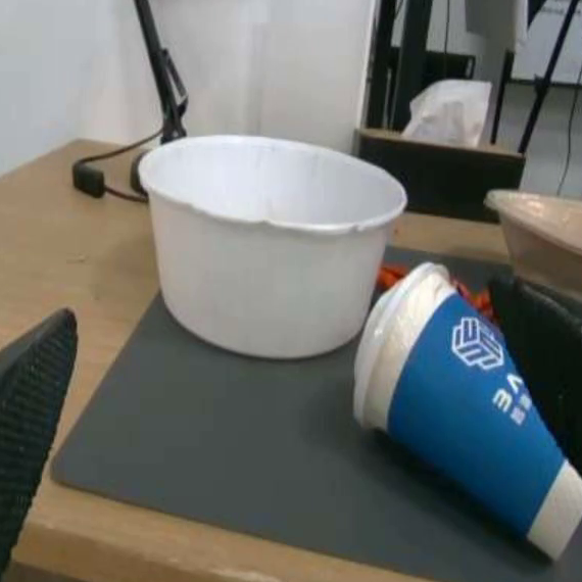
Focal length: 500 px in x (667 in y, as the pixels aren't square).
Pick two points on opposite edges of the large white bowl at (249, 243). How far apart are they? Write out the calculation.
Real size ~ 17.6 cm
Edges: (153, 224), (377, 269)
Size in pixels = sqrt((377 - 153)**2 + (269 - 224)**2) = 228 px
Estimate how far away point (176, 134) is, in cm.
70.7
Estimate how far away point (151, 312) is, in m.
0.43
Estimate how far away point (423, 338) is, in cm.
26.9
